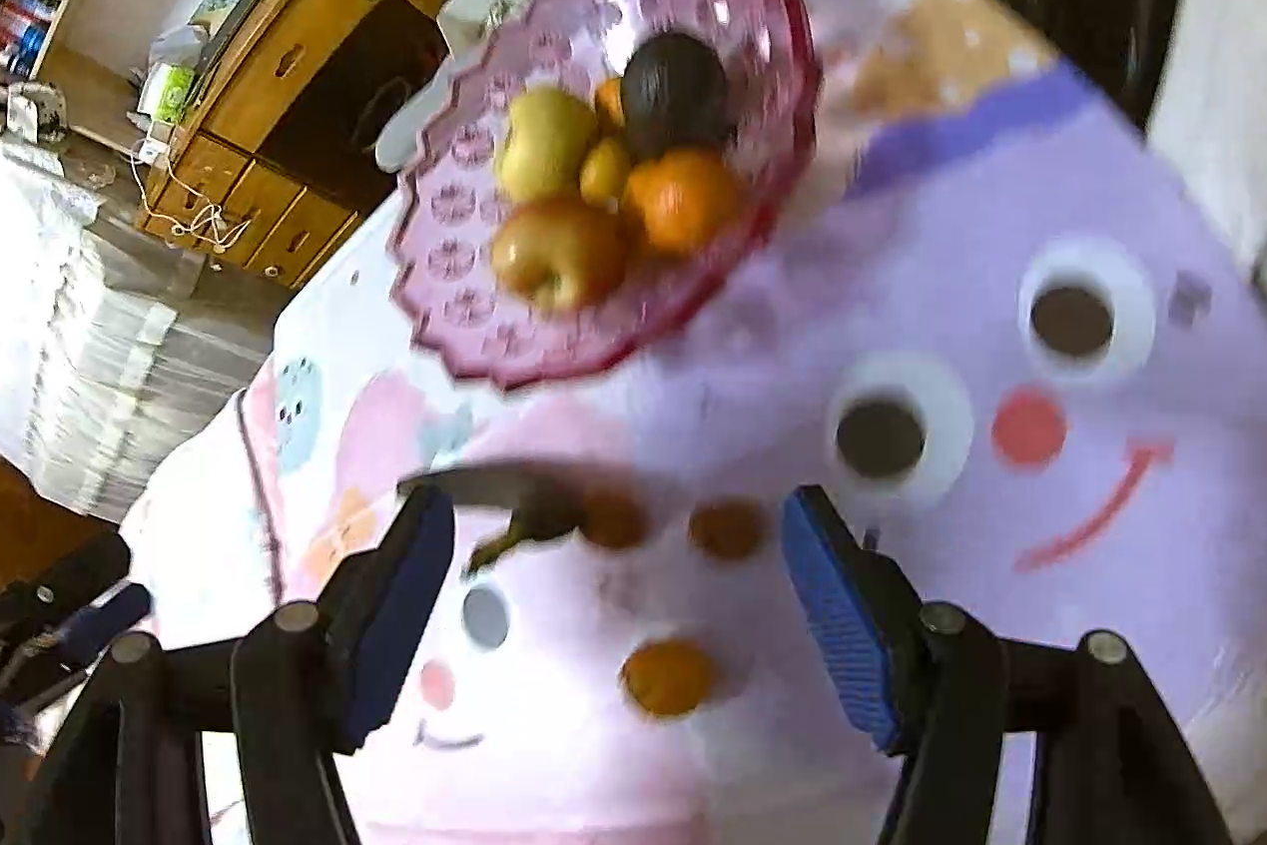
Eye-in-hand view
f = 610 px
Please compute the straight-line distance between the orange fruit seen at (684, 194) and the apple seen at (556, 253). I need it in cm. Return JSON.
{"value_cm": 6.5}
So how far away from us is the apple seen at (556, 253) in this picture? I need it in cm. Return JSON.
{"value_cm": 28.0}
Estimate the apple seen at (556, 253)'s real width, not how big it looks in the image. I need it in cm. Return JSON.
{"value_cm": 6.2}
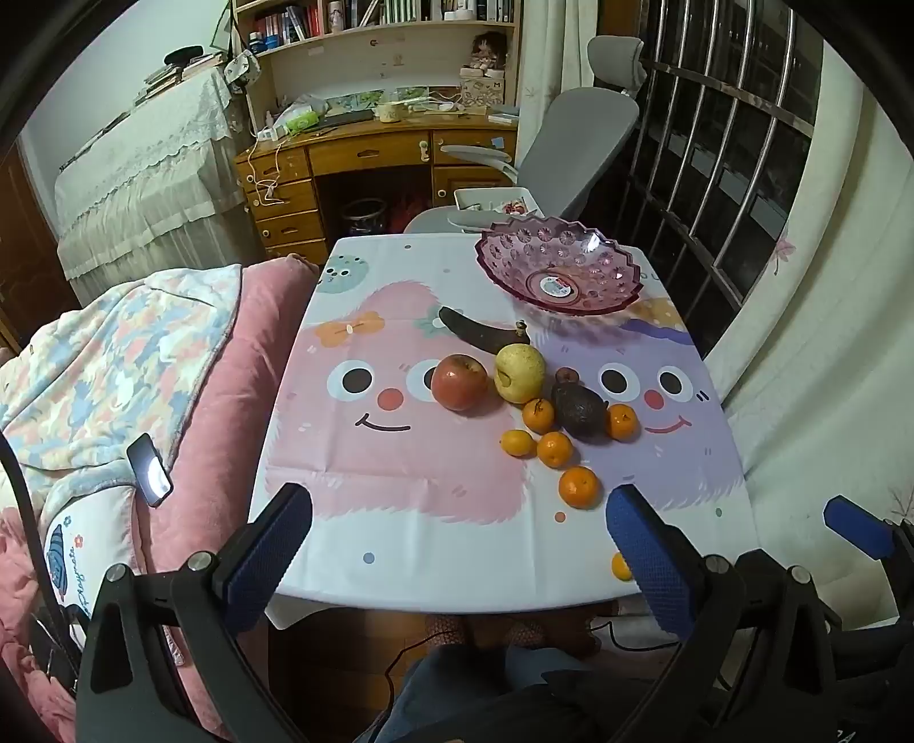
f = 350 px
Please compute the straight-line distance between the dark avocado seen at (578, 406) and the small orange citrus fruit seen at (553, 447). I need it in cm. Return JSON.
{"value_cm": 5.8}
So how far away from us is the small orange citrus fruit seen at (553, 447) in this picture? I need it in cm. Return JSON.
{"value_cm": 37.7}
Estimate the red apple's real width, not how big it looks in the image. I need it in cm. Return JSON.
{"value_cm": 6.9}
